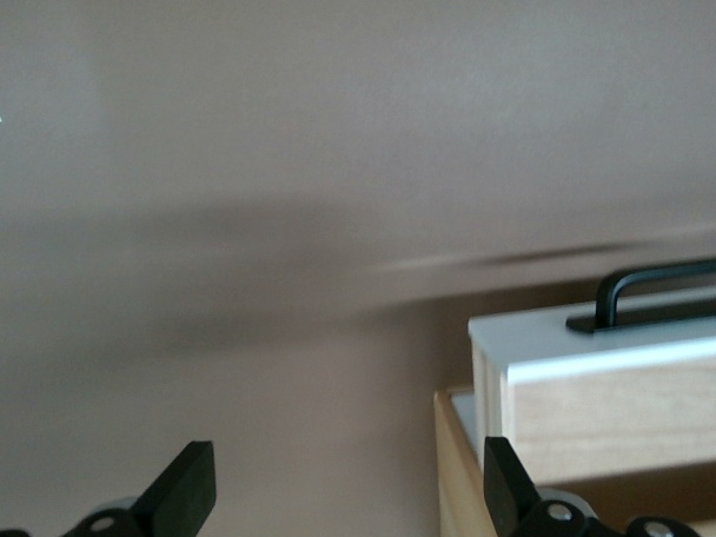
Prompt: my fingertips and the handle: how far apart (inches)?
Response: 8.0 inches

